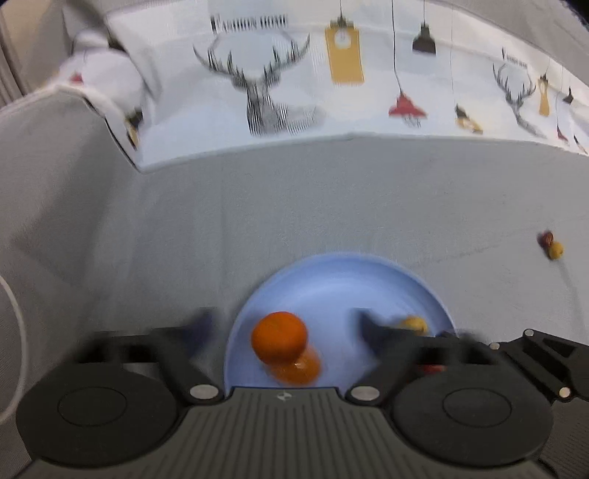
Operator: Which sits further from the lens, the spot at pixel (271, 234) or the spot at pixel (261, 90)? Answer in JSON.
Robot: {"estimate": "spot at pixel (261, 90)"}
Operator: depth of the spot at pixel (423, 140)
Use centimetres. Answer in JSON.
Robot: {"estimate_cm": 37}
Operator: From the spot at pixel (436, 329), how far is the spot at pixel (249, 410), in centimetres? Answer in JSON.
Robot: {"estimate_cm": 21}
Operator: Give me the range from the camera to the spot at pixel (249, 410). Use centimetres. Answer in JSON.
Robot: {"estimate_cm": 5}
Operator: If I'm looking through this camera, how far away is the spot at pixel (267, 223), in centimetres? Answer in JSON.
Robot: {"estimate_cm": 29}
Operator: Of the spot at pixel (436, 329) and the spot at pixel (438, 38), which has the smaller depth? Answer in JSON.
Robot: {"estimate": "spot at pixel (436, 329)"}
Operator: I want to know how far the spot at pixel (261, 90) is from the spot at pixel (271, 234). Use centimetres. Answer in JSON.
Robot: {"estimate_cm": 26}
